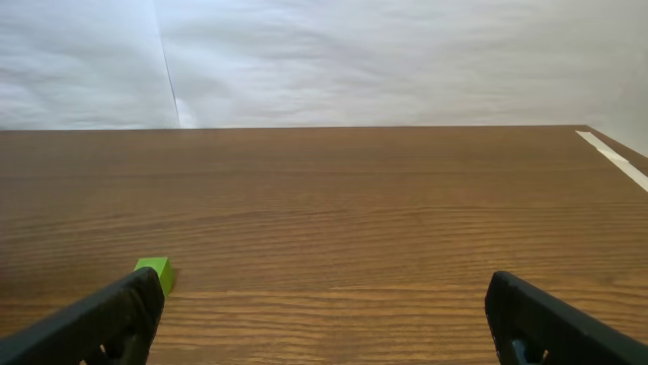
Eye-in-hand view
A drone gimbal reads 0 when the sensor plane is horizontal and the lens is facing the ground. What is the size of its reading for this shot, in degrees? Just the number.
57

